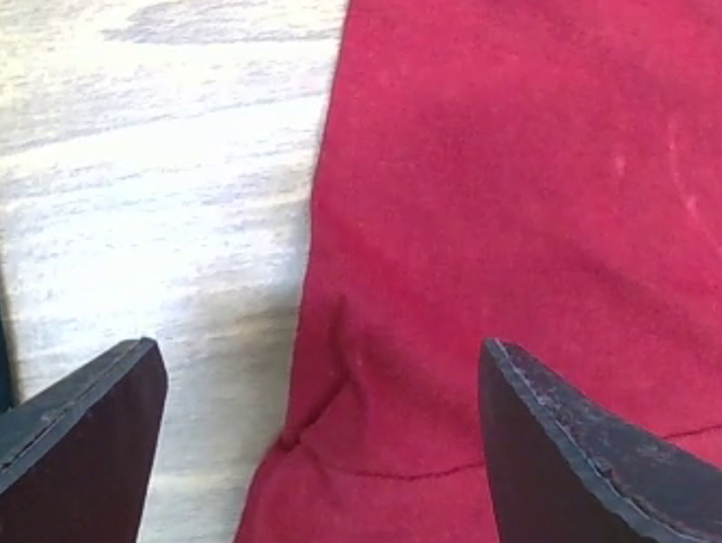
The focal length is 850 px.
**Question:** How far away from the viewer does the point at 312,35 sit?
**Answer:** 20 cm

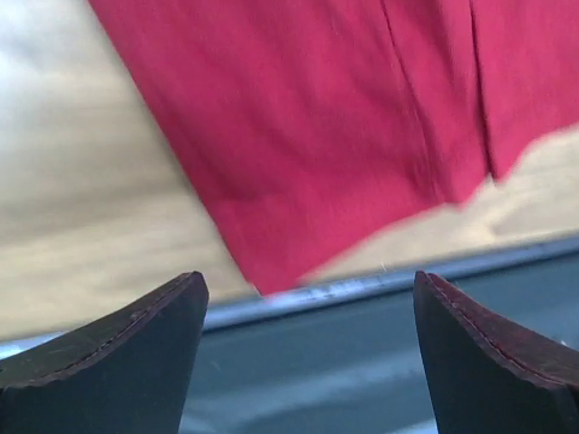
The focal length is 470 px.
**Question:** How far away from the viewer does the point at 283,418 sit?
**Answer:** 27 cm

